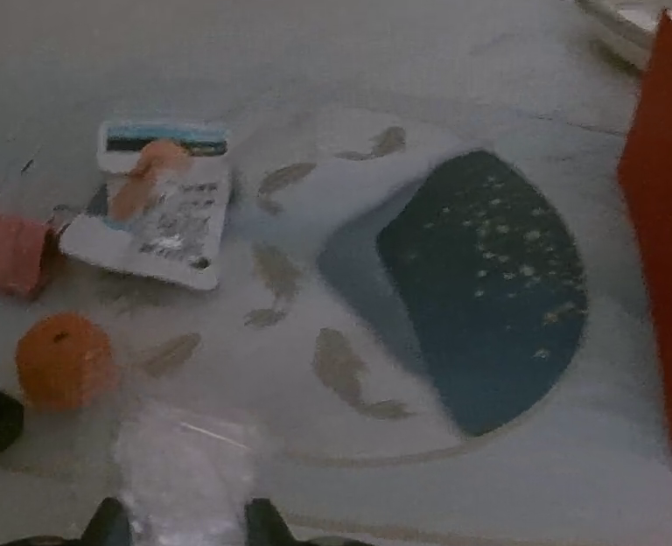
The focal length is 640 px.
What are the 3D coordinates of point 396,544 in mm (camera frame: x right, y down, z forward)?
(22, 85, 196)

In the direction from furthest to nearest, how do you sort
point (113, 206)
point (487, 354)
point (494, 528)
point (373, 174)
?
point (373, 174) → point (113, 206) → point (487, 354) → point (494, 528)

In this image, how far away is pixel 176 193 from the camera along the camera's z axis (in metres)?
0.30

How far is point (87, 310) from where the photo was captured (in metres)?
0.26

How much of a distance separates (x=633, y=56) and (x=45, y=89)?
17.53 inches

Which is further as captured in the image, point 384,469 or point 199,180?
point 199,180

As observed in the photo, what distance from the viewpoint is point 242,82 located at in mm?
417

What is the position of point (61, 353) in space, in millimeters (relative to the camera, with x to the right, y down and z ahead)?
(-93, 27, 208)

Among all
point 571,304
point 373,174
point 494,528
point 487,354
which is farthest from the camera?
point 373,174

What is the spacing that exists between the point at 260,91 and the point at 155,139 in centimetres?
10.8

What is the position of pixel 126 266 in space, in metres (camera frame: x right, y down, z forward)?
(-0.087, -0.004, 0.263)

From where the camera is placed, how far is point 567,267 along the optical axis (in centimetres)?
30.3

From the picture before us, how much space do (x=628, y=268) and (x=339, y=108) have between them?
195 millimetres

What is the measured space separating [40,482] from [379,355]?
135mm

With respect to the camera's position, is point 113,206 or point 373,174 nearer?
point 113,206

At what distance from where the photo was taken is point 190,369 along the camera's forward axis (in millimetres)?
242

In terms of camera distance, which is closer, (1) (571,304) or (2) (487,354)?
(2) (487,354)

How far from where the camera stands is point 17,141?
0.36m

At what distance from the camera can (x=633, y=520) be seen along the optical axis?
0.678 feet

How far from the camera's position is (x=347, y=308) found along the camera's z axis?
0.27 meters

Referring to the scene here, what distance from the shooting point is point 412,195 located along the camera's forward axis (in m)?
0.33

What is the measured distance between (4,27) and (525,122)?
1.481 feet

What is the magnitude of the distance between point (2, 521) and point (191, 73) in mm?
328
